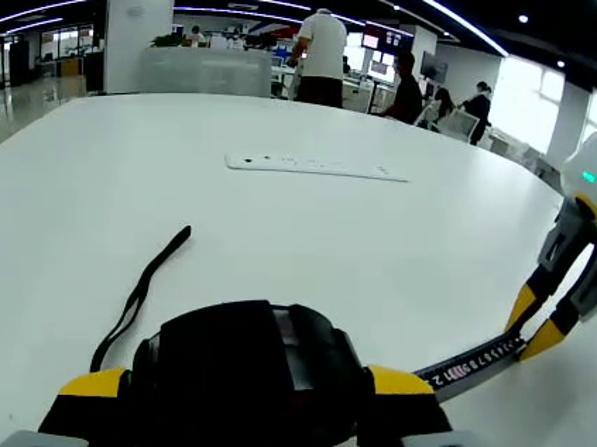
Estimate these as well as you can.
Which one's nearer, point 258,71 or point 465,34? point 258,71
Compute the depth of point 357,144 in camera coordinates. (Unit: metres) 0.613 meters
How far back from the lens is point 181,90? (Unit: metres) 0.845 meters
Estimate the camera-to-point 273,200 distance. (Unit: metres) 0.320 meters
